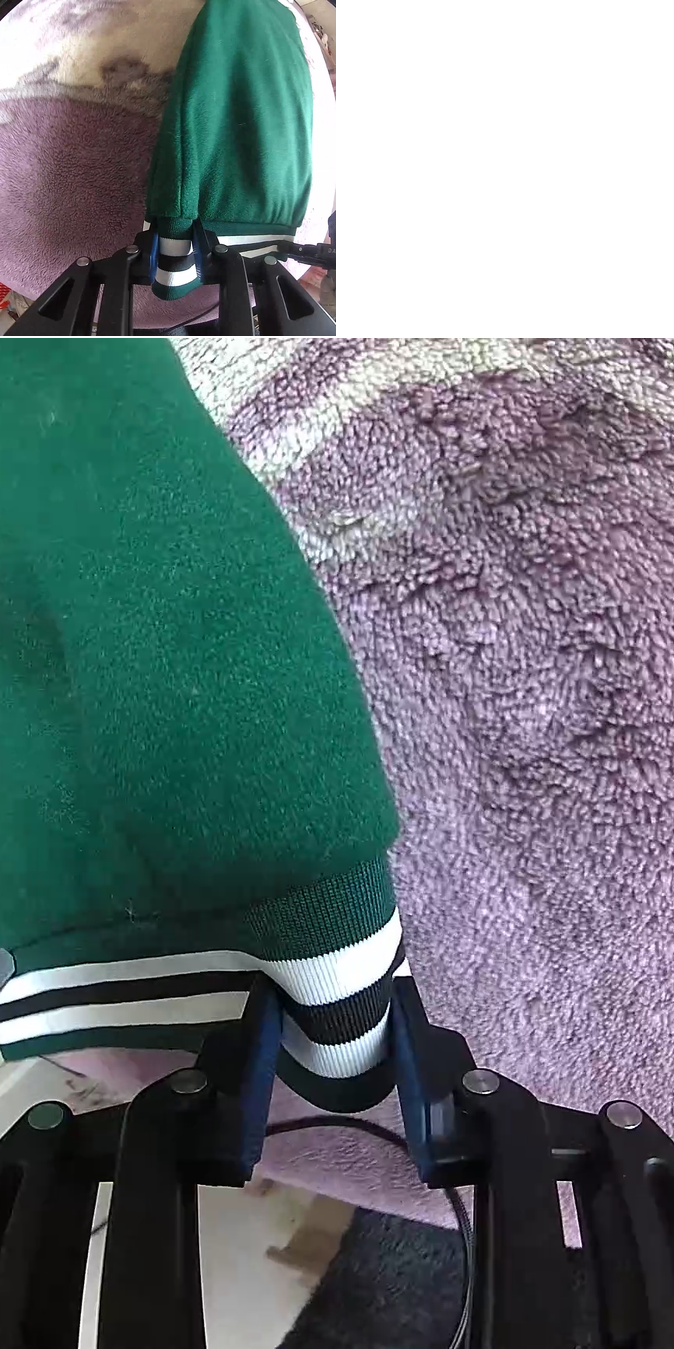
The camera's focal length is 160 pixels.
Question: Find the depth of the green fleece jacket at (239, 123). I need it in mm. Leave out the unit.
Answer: 132

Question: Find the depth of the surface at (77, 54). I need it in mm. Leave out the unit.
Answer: 168

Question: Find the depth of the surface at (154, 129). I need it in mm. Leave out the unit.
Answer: 206

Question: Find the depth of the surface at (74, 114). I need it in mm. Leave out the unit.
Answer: 175

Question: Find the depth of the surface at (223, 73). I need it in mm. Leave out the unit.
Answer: 124

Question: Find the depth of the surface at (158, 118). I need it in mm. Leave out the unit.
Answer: 207

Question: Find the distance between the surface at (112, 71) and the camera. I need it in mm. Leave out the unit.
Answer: 186

